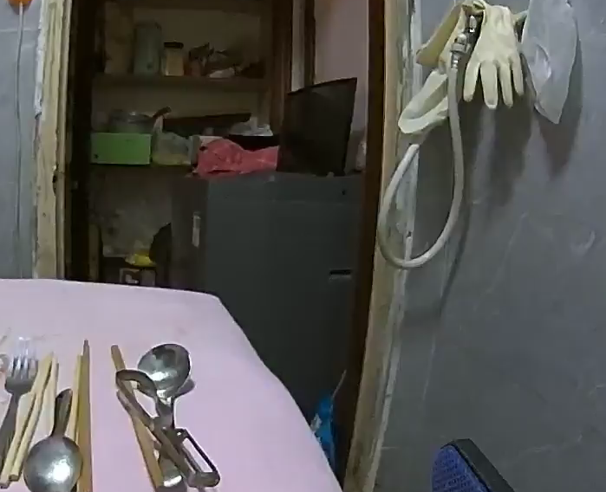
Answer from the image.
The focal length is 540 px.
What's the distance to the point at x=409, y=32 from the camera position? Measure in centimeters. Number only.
107.5
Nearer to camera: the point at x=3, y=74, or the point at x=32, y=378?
point at x=32, y=378
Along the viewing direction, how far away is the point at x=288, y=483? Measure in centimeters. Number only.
27.1
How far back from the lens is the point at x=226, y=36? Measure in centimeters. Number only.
223.6
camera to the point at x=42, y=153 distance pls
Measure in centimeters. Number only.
89.4
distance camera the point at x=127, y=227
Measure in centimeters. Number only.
215.9
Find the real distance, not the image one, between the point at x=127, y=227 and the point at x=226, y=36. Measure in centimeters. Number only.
95.6
